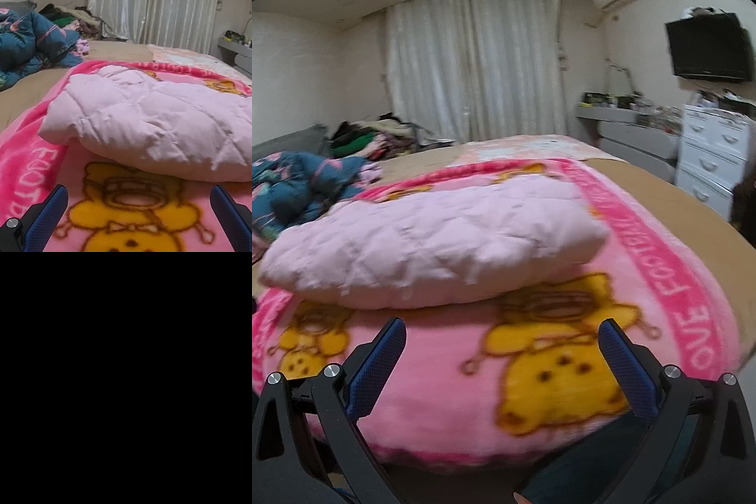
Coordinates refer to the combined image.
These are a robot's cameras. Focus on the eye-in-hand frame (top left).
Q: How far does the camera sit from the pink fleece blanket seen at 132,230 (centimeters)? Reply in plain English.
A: 19.6 centimetres.
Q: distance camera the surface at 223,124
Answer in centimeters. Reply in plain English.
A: 22.9 centimetres, roughly.
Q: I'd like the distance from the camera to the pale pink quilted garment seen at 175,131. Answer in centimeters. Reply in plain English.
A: That's 21.7 centimetres.
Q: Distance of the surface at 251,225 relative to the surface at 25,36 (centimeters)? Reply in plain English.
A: About 95.7 centimetres.
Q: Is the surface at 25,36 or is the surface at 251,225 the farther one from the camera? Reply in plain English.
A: The more distant is the surface at 25,36.
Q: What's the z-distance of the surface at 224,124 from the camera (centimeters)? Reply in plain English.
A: About 22.8 centimetres.
